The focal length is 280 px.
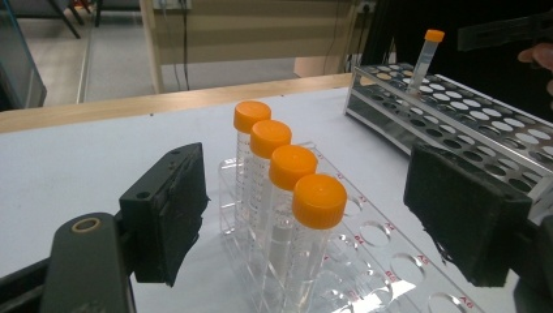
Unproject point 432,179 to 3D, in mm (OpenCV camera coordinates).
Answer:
(50, 7, 90)

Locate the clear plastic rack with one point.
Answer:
[364,260]

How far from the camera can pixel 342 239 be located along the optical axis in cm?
15.7

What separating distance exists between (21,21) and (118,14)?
1010 mm

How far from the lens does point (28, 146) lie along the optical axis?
11.77 inches

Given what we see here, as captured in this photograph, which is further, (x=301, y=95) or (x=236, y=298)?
(x=301, y=95)

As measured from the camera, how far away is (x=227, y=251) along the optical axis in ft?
0.728

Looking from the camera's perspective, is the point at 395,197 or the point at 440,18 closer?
the point at 395,197

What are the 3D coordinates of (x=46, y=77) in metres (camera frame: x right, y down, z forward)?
(-1.620, -0.557, 1.977)

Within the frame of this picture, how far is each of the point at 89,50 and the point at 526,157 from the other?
3.105 meters

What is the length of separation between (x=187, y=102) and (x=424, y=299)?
0.414 metres

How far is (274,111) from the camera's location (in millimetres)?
415

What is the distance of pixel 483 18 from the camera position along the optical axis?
3.394 feet

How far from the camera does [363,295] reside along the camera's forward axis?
0.132 metres

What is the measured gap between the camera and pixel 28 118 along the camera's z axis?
37.7 centimetres

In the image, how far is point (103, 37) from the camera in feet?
9.360

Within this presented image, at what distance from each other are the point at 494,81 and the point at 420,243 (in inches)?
43.50
